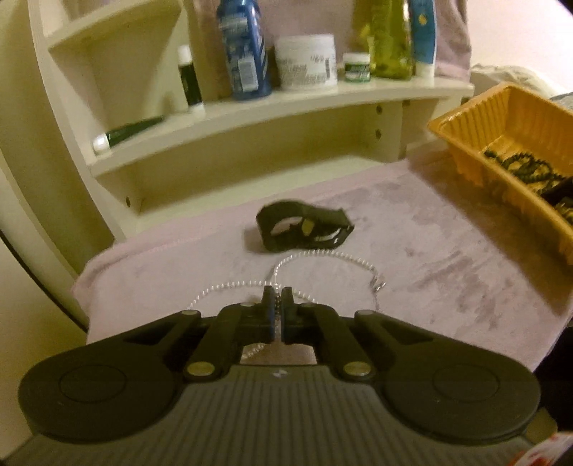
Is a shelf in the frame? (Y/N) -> Y
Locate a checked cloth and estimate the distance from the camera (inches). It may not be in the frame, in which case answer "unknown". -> unknown
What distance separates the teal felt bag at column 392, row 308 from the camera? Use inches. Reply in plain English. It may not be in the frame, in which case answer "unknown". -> unknown
